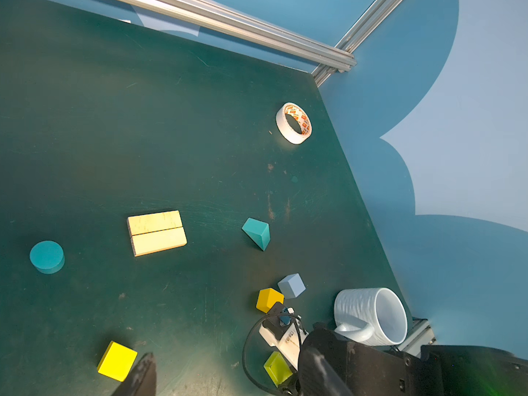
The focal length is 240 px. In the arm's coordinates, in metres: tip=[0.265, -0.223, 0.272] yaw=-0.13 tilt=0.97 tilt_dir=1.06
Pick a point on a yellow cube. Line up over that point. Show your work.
Yellow cube: at (119, 358)
Going straight down, the gripper lands at: (129, 347)
Offset right in the picture ≈ -0.010 m
Offset up in the picture ≈ -0.010 m
Picture right, in the arm's axes = (cos(yaw), sin(yaw)) = (cos(-0.13), sin(-0.13)) = (0.992, -0.130)
Picture up, in the arm's axes = (-sin(yaw), cos(yaw)) = (0.130, 0.992)
Move = offset right × picture right + offset up × picture up = -0.010 × (0.992, -0.130) + (-0.010) × (0.130, 0.992) = (-0.011, -0.009) m
Target = tip + move = (0.265, -0.223) + (-0.011, -0.009) = (0.254, -0.232) m
Length of the move = √((-0.011)² + (-0.009)²) = 0.014 m
Lined up before the move (within 0.02 m)? 0.014 < 0.02, so yes
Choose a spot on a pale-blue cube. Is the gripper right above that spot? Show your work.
Pale-blue cube: at (291, 286)
Going straight down, the gripper lands at: (129, 347)
Offset right in the picture ≈ 0.252 m
Offset up in the picture ≈ 0.079 m
Picture right, in the arm's axes = (cos(yaw), sin(yaw)) = (cos(-0.13), sin(-0.13)) = (0.992, -0.130)
Picture up, in the arm's axes = (-sin(yaw), cos(yaw)) = (0.130, 0.992)
Move = offset right × picture right + offset up × picture up = 0.252 × (0.992, -0.130) + 0.079 × (0.130, 0.992) = (0.260, 0.046) m
Target = tip + move = (0.265, -0.223) + (0.260, 0.046) = (0.525, -0.177) m
Length of the move = √(0.260² + 0.046²) = 0.264 m
Lined up (within 0.02 m)? 0.264 ≥ 0.02, so no
